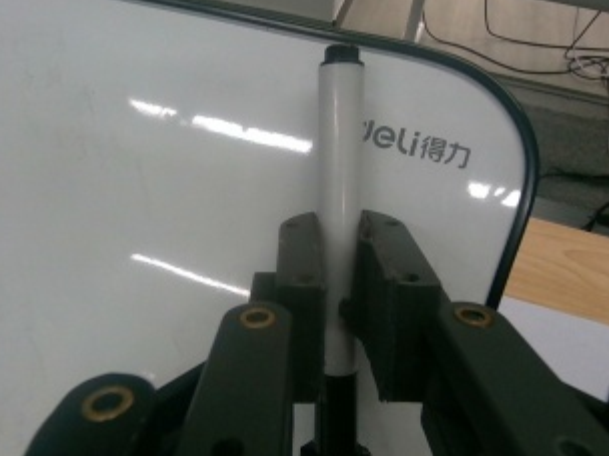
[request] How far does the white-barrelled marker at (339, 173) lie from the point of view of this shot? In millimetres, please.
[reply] 87 millimetres.
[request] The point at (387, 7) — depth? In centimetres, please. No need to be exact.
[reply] 180 centimetres.
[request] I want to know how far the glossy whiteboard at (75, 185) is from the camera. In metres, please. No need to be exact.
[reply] 0.13 metres.
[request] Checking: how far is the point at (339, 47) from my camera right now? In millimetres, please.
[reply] 83 millimetres.
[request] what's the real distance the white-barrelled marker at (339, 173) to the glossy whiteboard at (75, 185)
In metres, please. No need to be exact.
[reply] 0.08 metres.
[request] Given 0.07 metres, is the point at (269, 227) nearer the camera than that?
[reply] Nope.
